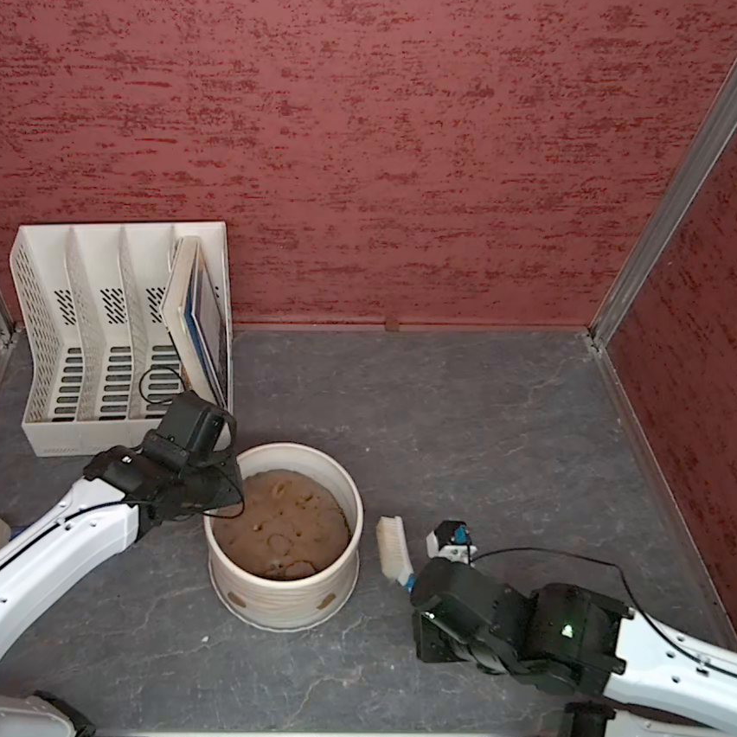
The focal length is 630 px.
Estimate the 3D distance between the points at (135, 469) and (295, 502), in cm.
32.8
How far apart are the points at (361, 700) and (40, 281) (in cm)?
82.3
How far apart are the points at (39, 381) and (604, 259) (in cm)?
103.2
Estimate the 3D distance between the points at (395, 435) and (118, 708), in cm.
59.5
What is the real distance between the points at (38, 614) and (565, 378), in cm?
101.1
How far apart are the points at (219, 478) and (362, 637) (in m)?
0.323
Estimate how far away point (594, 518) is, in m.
0.988
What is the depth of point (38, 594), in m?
0.483
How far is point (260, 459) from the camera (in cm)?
85.2
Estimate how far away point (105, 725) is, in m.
0.795
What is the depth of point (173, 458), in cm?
63.5
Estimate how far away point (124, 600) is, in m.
0.892
